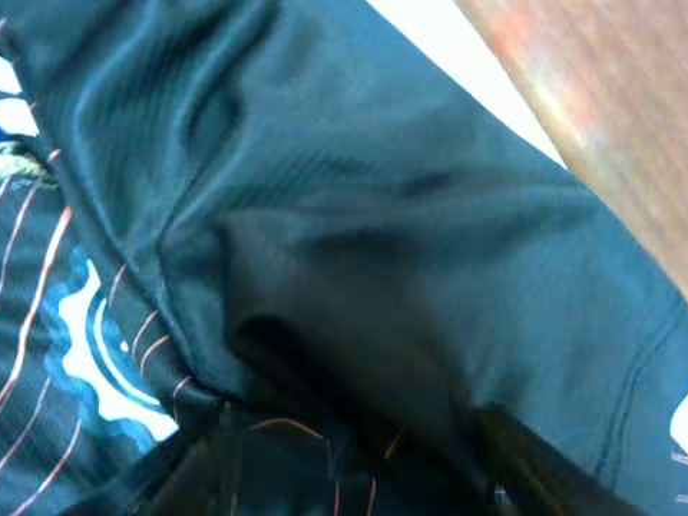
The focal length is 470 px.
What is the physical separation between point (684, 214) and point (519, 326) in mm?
57

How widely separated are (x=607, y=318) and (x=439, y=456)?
60mm

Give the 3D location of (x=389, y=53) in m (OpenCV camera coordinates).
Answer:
(0.012, -0.054, 0.122)

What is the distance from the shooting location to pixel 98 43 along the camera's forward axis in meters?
0.106

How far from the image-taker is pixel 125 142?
107mm

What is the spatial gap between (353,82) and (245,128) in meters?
0.031

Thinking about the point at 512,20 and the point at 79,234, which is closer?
the point at 79,234

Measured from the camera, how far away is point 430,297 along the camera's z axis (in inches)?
4.19

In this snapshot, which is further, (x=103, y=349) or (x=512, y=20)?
(x=512, y=20)

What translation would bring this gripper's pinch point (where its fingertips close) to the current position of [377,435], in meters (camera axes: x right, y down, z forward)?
(0.006, 0.004, 0.005)

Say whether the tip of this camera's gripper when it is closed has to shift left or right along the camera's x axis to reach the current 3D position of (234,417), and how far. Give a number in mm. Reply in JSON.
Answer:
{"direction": "left", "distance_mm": 25}

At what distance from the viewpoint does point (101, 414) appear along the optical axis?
105 mm

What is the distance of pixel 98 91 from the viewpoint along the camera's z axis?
0.105m

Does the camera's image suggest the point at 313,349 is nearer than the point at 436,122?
Yes

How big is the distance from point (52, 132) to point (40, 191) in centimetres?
1.4

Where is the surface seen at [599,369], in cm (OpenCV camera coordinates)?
(6.5, 2.8, 11.6)

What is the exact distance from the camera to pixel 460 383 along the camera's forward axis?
10.2 centimetres

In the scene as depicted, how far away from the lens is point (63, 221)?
0.350 feet

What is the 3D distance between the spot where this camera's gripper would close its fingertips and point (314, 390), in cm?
1.1

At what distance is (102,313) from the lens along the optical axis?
10.7 centimetres

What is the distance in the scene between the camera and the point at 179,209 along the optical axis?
0.103 metres

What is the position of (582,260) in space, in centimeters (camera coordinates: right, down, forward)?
(6.3, 0.1, 12.1)

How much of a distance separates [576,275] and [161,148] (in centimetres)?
10.8

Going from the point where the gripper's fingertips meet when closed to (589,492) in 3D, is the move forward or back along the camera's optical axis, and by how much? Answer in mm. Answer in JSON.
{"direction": "back", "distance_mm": 37}

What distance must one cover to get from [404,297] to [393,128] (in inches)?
1.67
